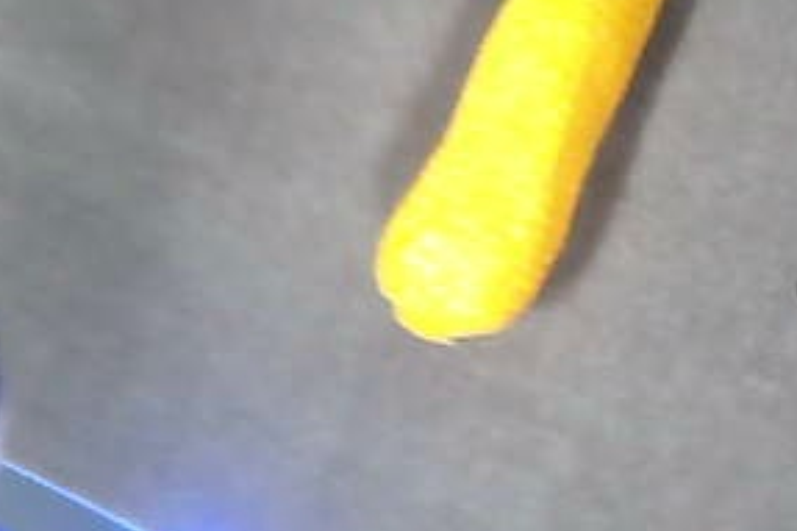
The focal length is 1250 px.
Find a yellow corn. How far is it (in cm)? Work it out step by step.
Pixel: (470, 246)
Edge pixels: (475, 63), (604, 128)
Span in the image = √((604 − 475)² + (128 − 63)²) = 144 px
Actual span ≈ 3.7 cm
Depth = focal length × actual span / span in the image = 1250 × 3.7 / 144 = 32.1 cm
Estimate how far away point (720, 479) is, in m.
0.311
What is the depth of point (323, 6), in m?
0.376
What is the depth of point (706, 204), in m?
0.322
